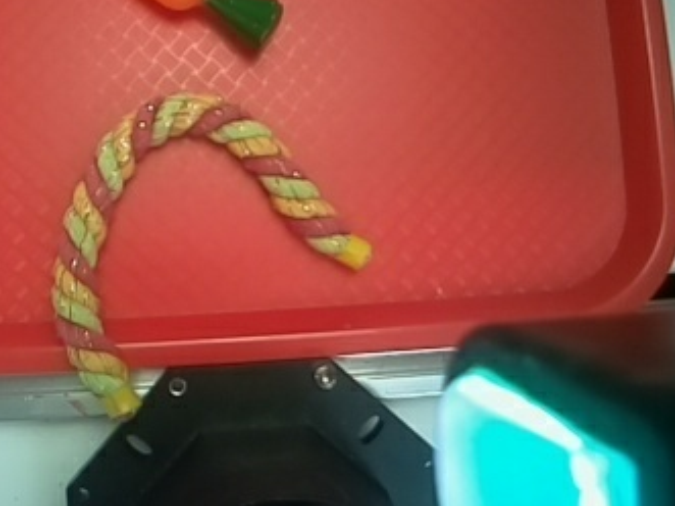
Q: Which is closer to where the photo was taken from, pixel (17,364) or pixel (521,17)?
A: pixel (17,364)
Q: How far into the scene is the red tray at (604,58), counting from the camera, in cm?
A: 31.0 centimeters
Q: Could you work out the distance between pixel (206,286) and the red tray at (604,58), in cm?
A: 20.0 centimeters
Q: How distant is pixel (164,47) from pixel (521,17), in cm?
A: 15.6 centimeters
